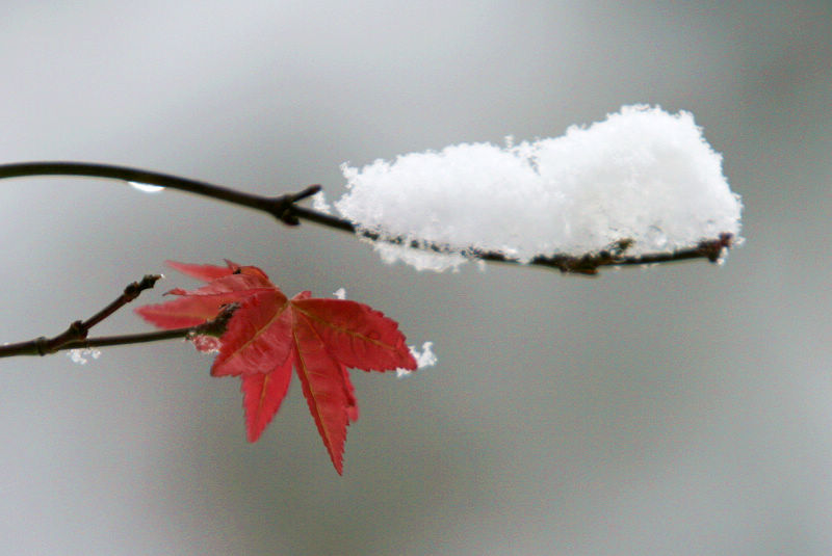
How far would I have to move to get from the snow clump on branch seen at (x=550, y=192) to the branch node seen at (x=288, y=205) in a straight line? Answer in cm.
About 4.5 cm.
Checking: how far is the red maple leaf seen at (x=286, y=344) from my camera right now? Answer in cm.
I'd say 12.7 cm.
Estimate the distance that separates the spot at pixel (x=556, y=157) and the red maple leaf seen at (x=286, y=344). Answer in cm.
About 6.2 cm, straight-line.
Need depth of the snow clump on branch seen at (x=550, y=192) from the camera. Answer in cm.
11.4 cm or so.
